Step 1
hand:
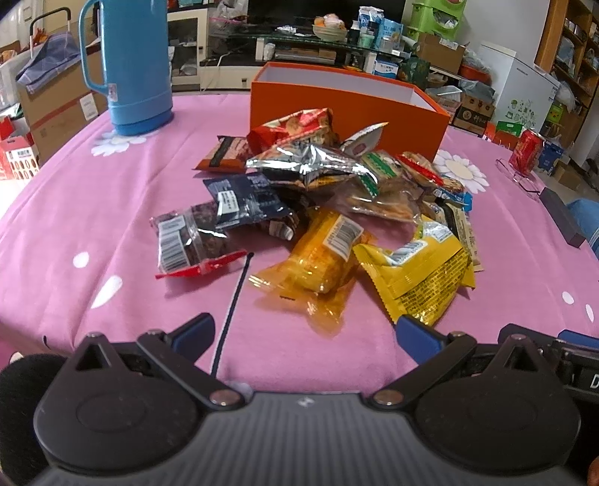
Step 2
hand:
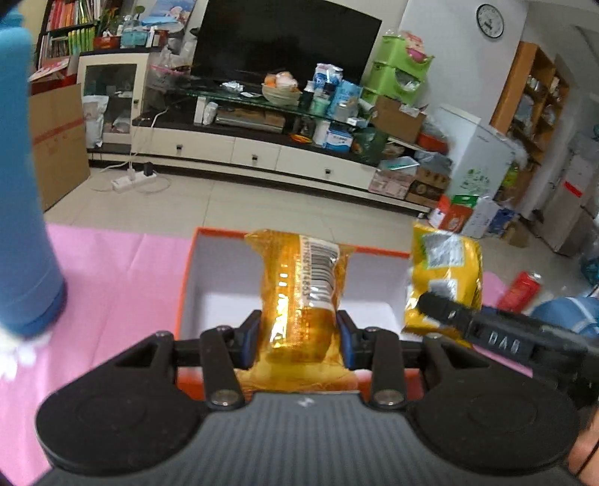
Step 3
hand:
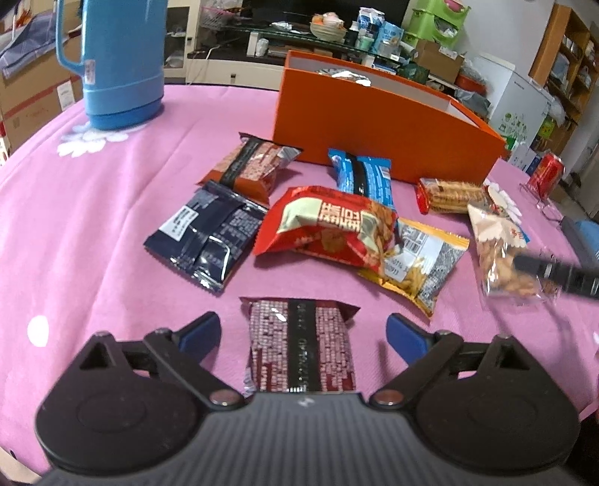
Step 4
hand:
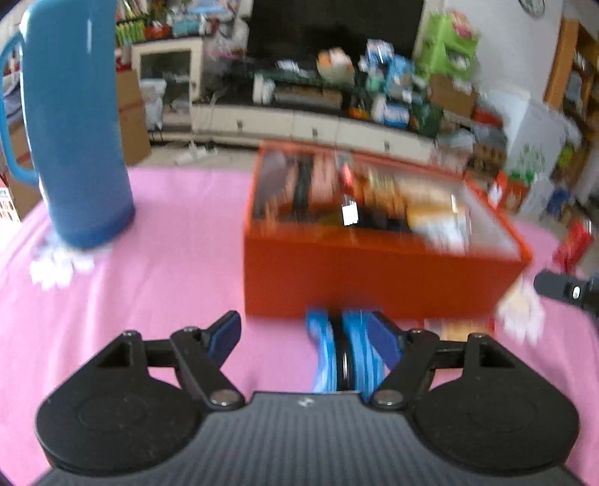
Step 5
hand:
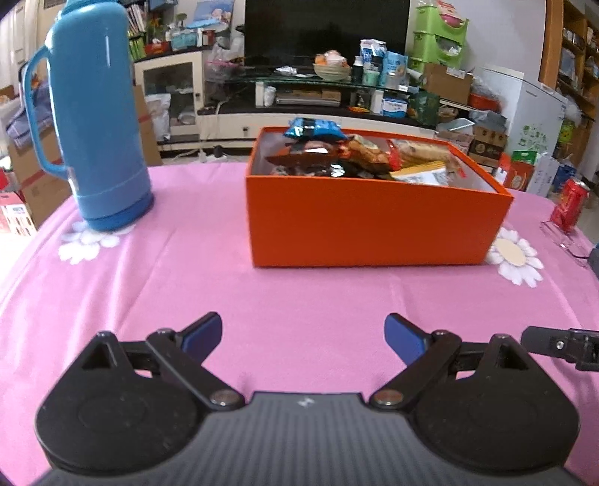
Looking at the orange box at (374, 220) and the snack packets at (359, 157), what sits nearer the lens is the orange box.
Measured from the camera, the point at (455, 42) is 133.2 centimeters away.
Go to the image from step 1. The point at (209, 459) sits 3.8 centimeters from the camera.
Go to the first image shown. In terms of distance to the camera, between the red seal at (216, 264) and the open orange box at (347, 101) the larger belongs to the open orange box.
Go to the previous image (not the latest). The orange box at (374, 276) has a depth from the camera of 20.7 centimeters.
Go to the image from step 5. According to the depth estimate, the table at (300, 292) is 26.7 centimeters from the camera.
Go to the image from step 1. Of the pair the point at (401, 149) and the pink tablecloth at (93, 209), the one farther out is the point at (401, 149).
